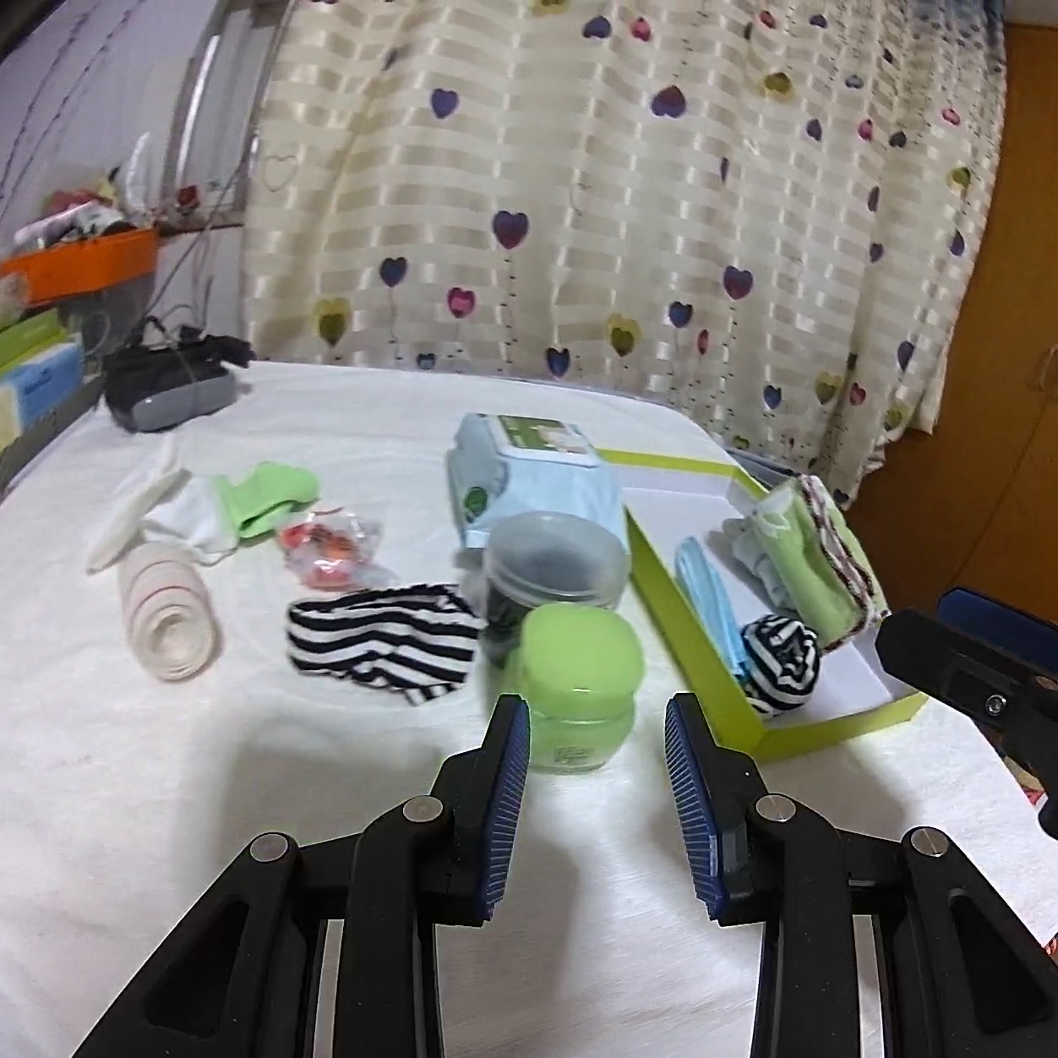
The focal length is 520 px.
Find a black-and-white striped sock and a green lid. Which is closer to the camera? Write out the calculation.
Black-and-white striped sock: pixel (409, 642), depth ≈ 21.9 cm
Green lid: pixel (578, 657), depth ≈ 19.2 cm
Compare the depths: 19.2 < 21.9
Closer to the camera: green lid
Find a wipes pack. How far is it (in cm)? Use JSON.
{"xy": [508, 466], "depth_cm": 28.6}
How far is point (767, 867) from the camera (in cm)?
6.8
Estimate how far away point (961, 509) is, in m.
0.87
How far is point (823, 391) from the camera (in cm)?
97.9
